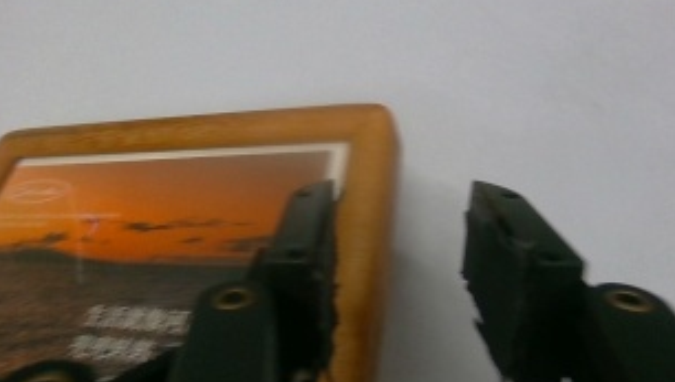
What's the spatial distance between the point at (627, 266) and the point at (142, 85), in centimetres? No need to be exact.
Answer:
It's about 24 cm.
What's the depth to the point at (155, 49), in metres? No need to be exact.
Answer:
Maybe 0.27 m.
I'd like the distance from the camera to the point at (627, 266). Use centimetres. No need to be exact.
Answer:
It's roughly 19 cm from the lens.
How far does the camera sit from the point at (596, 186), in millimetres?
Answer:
Looks like 209 mm.
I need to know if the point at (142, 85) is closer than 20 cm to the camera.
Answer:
no
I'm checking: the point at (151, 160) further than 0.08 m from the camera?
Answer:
yes
